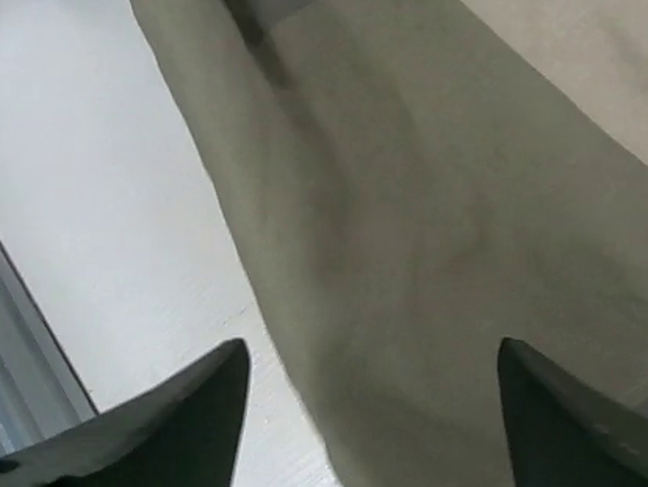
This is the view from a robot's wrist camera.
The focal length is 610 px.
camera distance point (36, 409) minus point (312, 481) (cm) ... 7.7
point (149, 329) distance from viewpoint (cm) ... 40.9
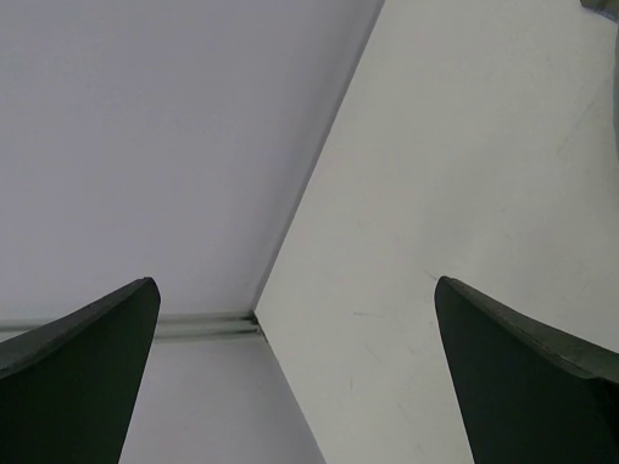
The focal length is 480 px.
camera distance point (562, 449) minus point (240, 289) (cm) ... -62.4
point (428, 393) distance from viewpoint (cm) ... 41.5
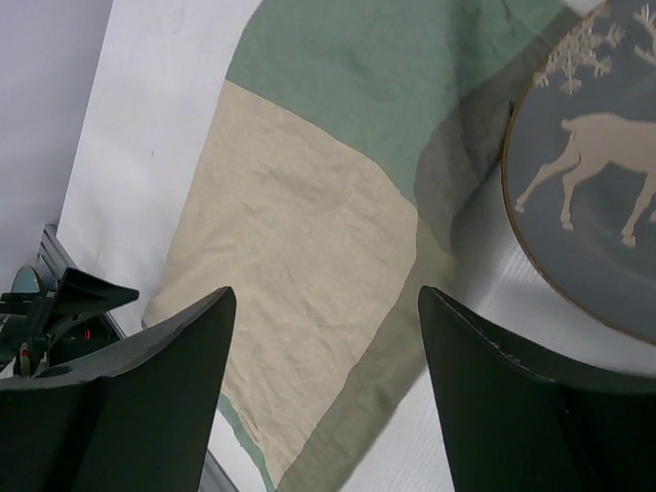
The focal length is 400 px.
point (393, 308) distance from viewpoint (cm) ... 32.6
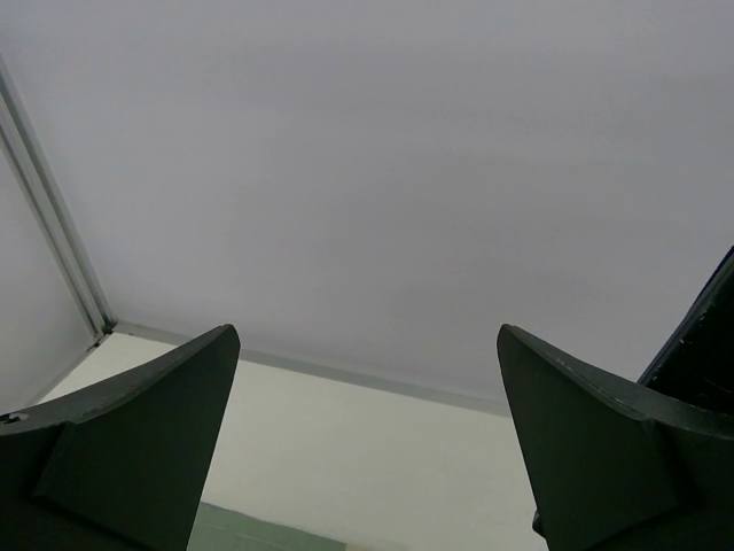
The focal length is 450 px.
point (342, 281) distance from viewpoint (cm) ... 55.9
